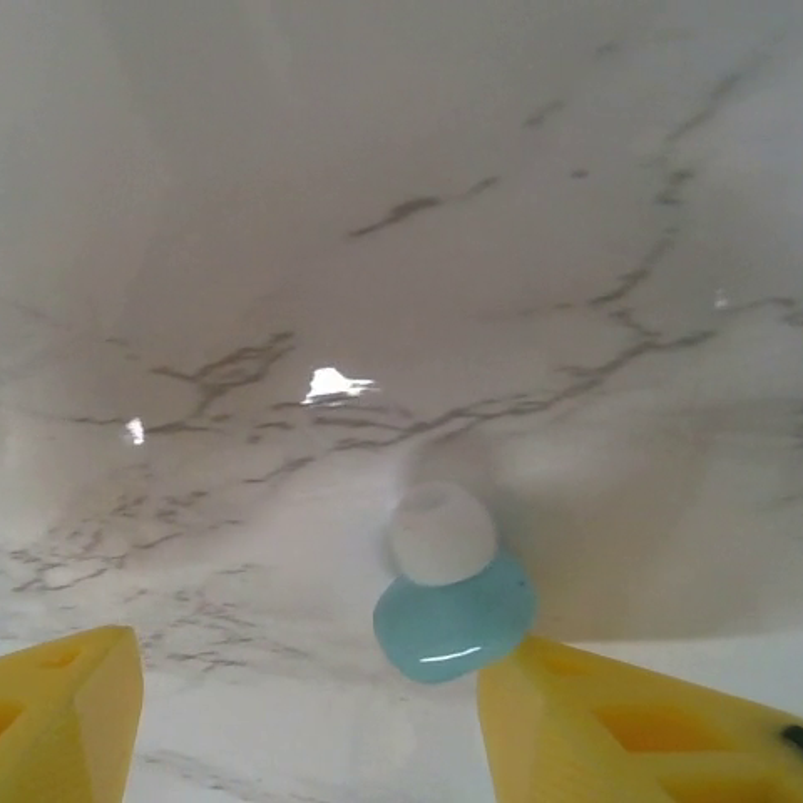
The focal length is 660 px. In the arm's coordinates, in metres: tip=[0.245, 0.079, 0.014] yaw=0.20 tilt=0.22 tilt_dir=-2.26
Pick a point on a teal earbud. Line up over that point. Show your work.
Teal earbud: pixel (449, 611)
Spot straight below the gripper: (318, 611)
Error right in the image ~ 0.018 m
Error up in the image ~ 0.013 m
Image right, in the arm's axes = (cos(yaw), sin(yaw)) = (cos(0.20), sin(0.20)) = (0.980, 0.199)
Image up, in the arm's axes = (-sin(yaw), cos(yaw)) = (-0.199, 0.980)
Move = error right * image right + error up * image up = 0.018 * (0.980, 0.199) + 0.013 * (-0.199, 0.980) = (0.015, 0.016) m
Goal = tip + move = (0.245, 0.079) + (0.015, 0.016) = (0.260, 0.095) m
Length of the move = sqrt(0.015**2 + 0.016**2) = 0.022 m
Lined up before the move (within 0.02 m)? 0.022 >= 0.02, so no
